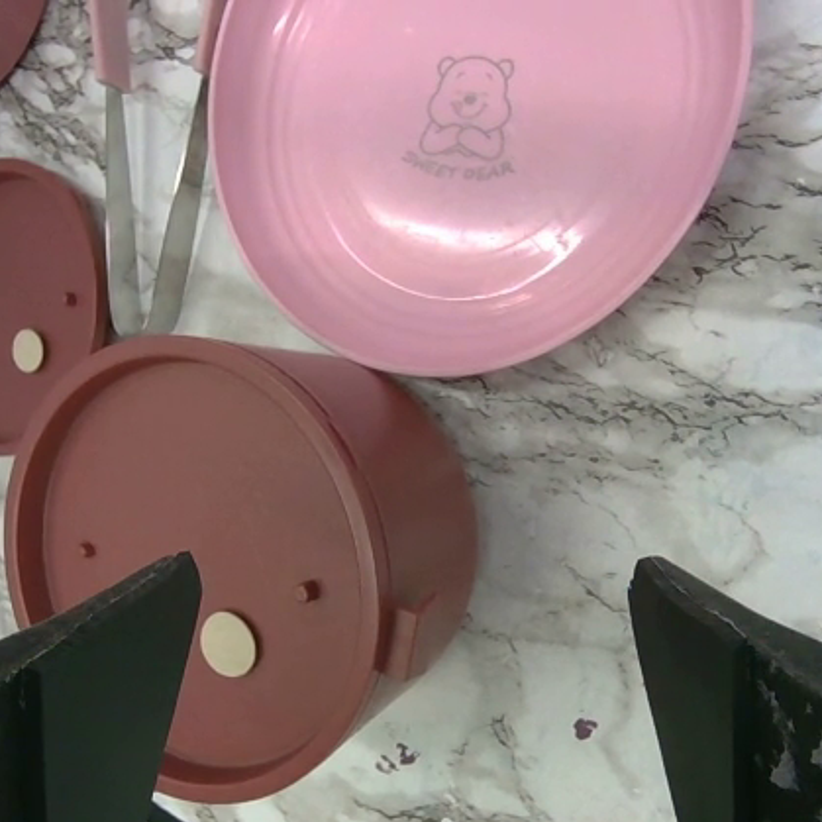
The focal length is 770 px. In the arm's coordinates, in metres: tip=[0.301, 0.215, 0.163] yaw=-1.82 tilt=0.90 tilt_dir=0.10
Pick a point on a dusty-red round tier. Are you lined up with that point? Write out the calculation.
Dusty-red round tier: pixel (314, 495)
Spot straight below the gripper: (587, 511)
Error right in the image ≈ -0.056 m
Error up in the image ≈ 0.012 m
Image right, in the arm's axes = (cos(yaw), sin(yaw)) = (cos(-1.82), sin(-1.82)) = (-0.247, -0.969)
Image up, in the arm's axes = (-sin(yaw), cos(yaw)) = (0.969, -0.247)
Move = error right · image right + error up · image up = -0.056 · (-0.247, -0.969) + 0.012 · (0.969, -0.247) = (0.025, 0.051) m
Goal = tip + move = (0.301, 0.215) + (0.025, 0.051) = (0.326, 0.266) m
Length of the move = √(0.025² + 0.051²) = 0.057 m
Lined up (within 0.02 m)? 0.057 ≥ 0.02, so no
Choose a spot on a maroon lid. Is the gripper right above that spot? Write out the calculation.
Maroon lid: pixel (6, 289)
Spot straight below the gripper: (587, 511)
Error right in the image ≈ -0.292 m
Error up in the image ≈ 0.108 m
Image right, in the arm's axes = (cos(yaw), sin(yaw)) = (cos(-1.82), sin(-1.82)) = (-0.247, -0.969)
Image up, in the arm's axes = (-sin(yaw), cos(yaw)) = (0.969, -0.247)
Move = error right · image right + error up · image up = -0.292 · (-0.247, -0.969) + 0.108 · (0.969, -0.247) = (0.177, 0.256) m
Goal = tip + move = (0.301, 0.215) + (0.177, 0.256) = (0.478, 0.471) m
Length of the move = √(0.177² + 0.256²) = 0.311 m
Lined up (within 0.02 m)? 0.311 ≥ 0.02, so no
